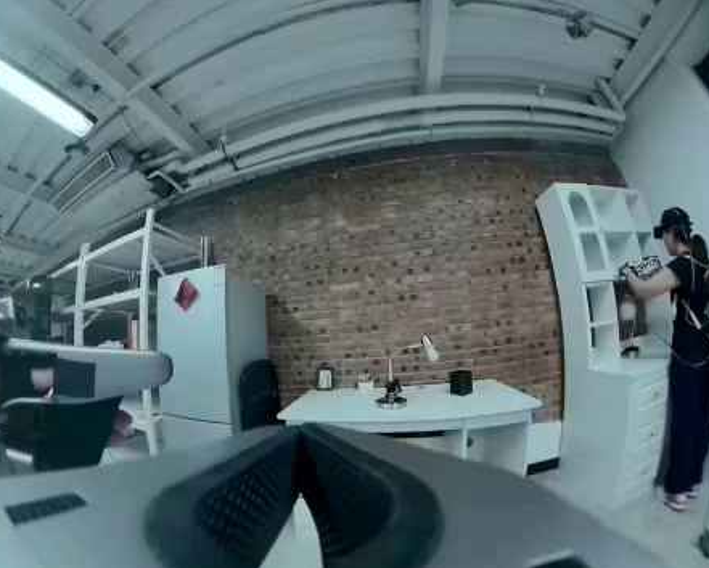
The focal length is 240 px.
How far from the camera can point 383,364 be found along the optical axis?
5.188 ft

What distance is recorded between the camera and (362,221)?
1796mm

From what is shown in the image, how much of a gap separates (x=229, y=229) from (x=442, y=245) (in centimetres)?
170.7

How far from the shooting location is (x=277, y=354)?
164.5 cm

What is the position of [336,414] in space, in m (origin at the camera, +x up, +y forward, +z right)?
(-0.604, 1.039, -0.063)

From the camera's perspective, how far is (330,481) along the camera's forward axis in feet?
0.26

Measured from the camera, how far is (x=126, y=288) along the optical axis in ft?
6.13

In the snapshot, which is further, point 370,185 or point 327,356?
point 370,185

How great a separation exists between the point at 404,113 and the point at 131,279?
291.8 centimetres

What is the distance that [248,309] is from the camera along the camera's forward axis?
137.3cm

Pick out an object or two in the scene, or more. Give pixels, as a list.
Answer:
- lamp (397, 378)

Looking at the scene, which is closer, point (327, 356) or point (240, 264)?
point (327, 356)

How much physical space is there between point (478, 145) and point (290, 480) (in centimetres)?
239.5

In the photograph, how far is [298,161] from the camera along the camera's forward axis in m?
1.95

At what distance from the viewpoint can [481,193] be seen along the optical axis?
176.7 centimetres

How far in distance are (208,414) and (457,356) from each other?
60.80 inches

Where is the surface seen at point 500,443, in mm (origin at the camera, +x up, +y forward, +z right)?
(-798, 1084, 812)

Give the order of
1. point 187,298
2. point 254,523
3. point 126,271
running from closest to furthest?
point 254,523 → point 187,298 → point 126,271
